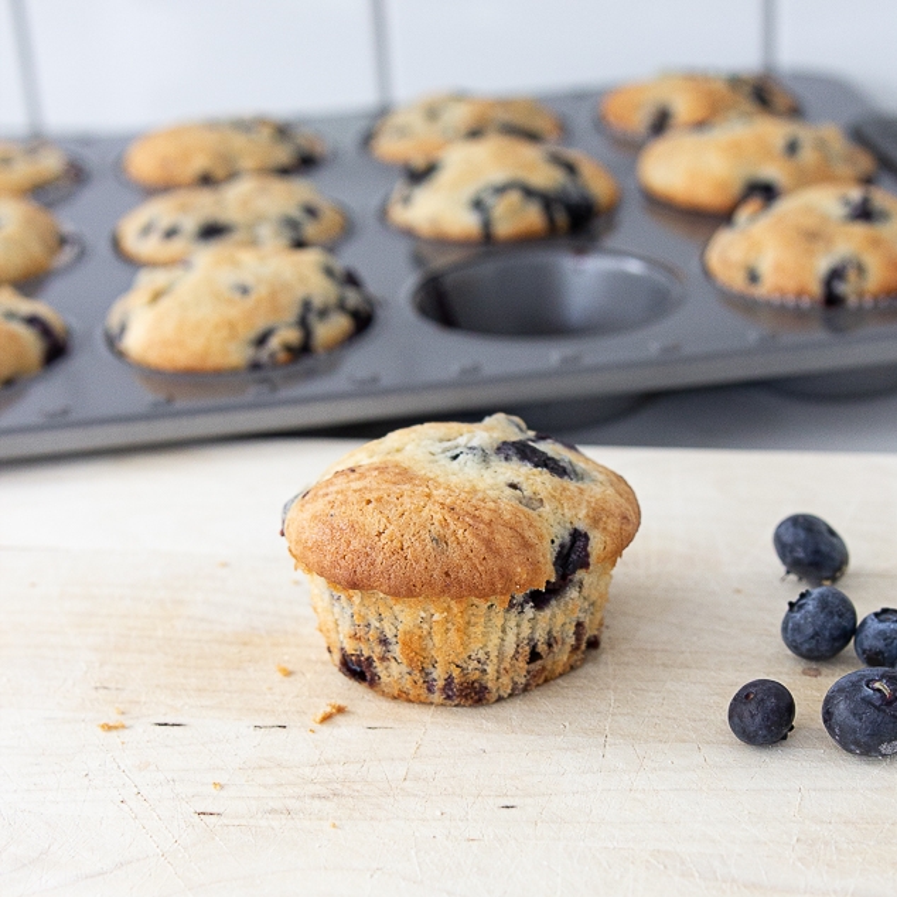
Question: If you measured straight from the muffin ridged base seen at (460,638) to the blueberry muffin seen at (461,559) with a ruler, what would you get? Give it in centimetres. Leave out the unit.
Answer: 1.8

Question: Sanity check: how long is the empty muffin tin cup seen at (549,293) really? Give it in centimetres. Leave out the unit.
Answer: 7.4

Question: To grasp the blueberry muffin seen at (461,559), what opening width is needed? Give it in centimetres. Leave out the unit.
Answer: 6.6

Question: Who's closer to the camera, the muffin ridged base seen at (460,638) or the empty muffin tin cup seen at (549,293)?
Answer: muffin ridged base

